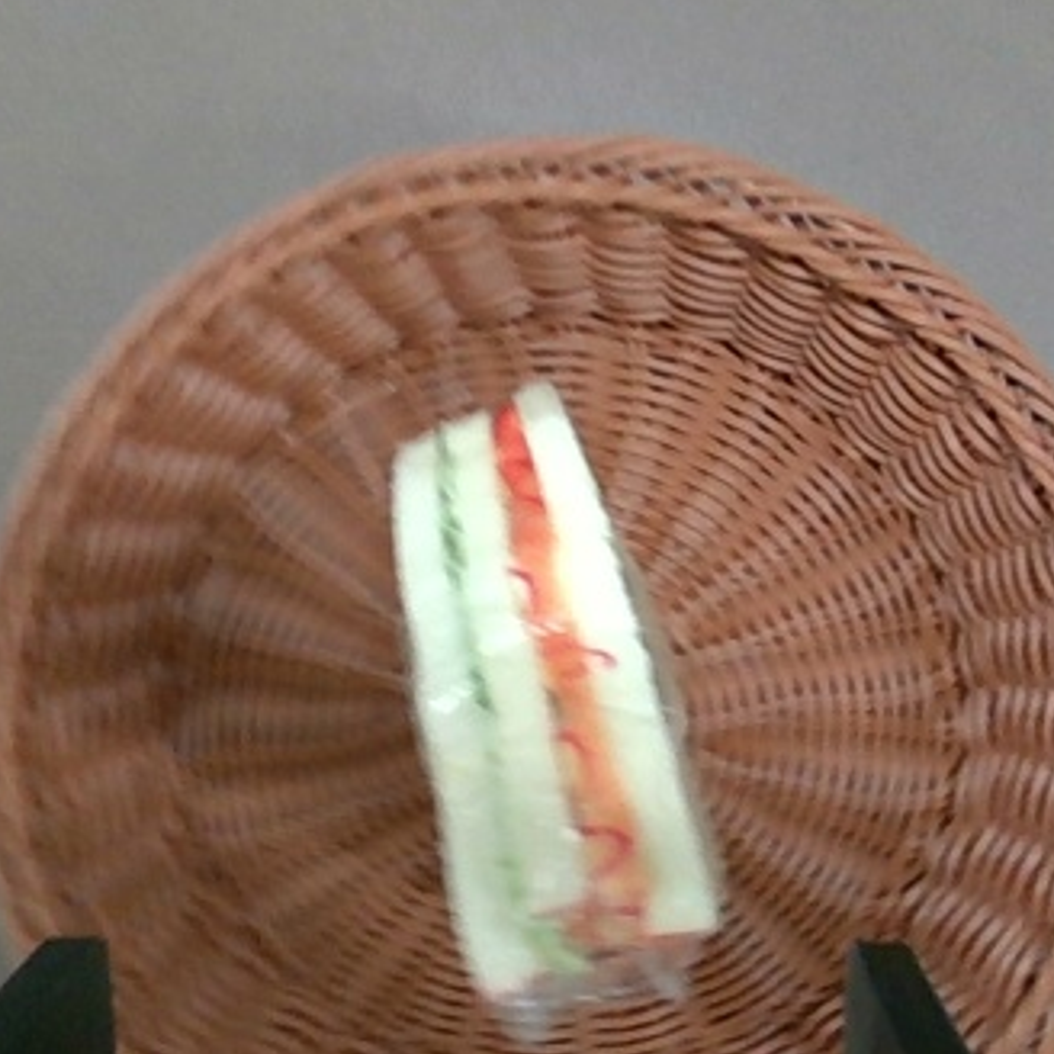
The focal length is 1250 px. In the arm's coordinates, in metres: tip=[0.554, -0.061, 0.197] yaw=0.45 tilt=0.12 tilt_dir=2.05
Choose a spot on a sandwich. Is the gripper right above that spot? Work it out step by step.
Sandwich: at (544, 708)
Going straight down, the gripper lands at: (516, 819)
Error right in the image ~ 0.006 m
Error up in the image ~ 0.018 m
Image right, in the arm's axes = (cos(yaw), sin(yaw)) = (cos(0.45), sin(0.45)) = (0.900, 0.435)
Image up, in the arm's axes = (-sin(yaw), cos(yaw)) = (-0.435, 0.900)
Move = error right * image right + error up * image up = 0.006 * (0.900, 0.435) + 0.018 * (-0.435, 0.900) = (-0.002, 0.019) m
New position = tip + move = (0.554, -0.061) + (-0.002, 0.019) = (0.552, -0.042) m
Distance to move = sqrt((-0.002)**2 + 0.019**2) = 0.019 m
Lined up (within 0.02 m)? 0.019 < 0.02, so yes
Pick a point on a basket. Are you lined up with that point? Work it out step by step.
Basket: at (930, 518)
Going straight down, the gripper lands at: (516, 819)
Error right in the image ~ 0.107 m
Error up in the image ~ 0.055 m
Image right, in the arm's axes = (cos(yaw), sin(yaw)) = (cos(0.45), sin(0.45)) = (0.900, 0.435)
Image up, in the arm's axes = (-sin(yaw), cos(yaw)) = (-0.435, 0.900)
Move = error right * image right + error up * image up = 0.107 * (0.900, 0.435) + 0.055 * (-0.435, 0.900) = (0.072, 0.096) m
New position = tip + move = (0.554, -0.061) + (0.072, 0.096) = (0.626, 0.035) m
Distance to move = sqrt(0.072**2 + 0.096**2) = 0.120 m
Lined up (within 0.02 m)? 0.120 >= 0.02, so no
